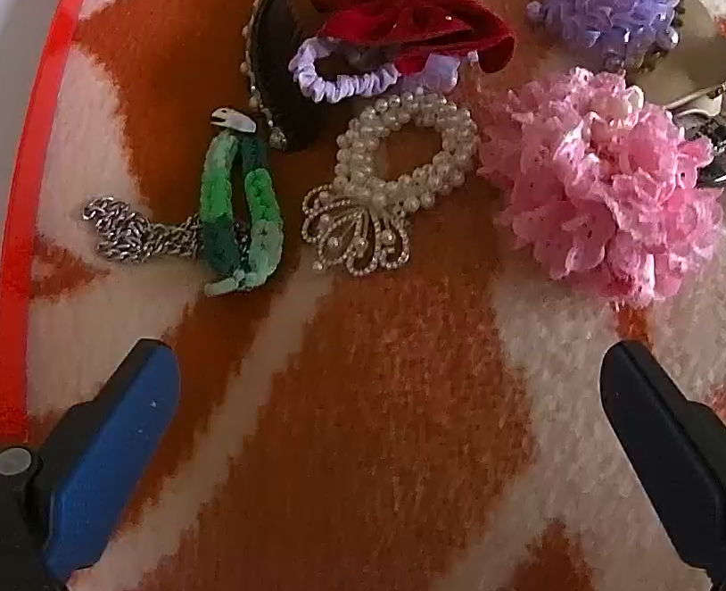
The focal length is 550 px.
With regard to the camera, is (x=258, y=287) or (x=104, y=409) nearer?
(x=104, y=409)

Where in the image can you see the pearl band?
(404, 151)

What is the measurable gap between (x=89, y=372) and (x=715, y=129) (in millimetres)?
279

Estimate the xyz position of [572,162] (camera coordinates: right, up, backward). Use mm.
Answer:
(65, 40, -159)

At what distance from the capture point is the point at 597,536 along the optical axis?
15.0 cm

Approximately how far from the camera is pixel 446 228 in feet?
0.67

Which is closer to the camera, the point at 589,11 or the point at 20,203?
the point at 20,203

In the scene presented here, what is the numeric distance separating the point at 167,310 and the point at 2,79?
0.16m

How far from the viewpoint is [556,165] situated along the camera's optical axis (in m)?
0.16

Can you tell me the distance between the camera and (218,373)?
0.20m

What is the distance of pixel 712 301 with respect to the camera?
181 mm

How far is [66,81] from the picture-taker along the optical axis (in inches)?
9.27

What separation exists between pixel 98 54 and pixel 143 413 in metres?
0.23

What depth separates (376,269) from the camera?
200 millimetres

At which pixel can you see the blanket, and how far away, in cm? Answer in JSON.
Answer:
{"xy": [414, 453], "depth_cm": 16.8}

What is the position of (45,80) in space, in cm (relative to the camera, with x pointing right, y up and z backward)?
(-14.5, 8.9, -20.5)

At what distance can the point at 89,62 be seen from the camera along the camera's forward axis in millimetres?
241

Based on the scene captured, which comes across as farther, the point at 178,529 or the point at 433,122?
the point at 433,122

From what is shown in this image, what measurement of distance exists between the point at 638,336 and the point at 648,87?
11.6 centimetres
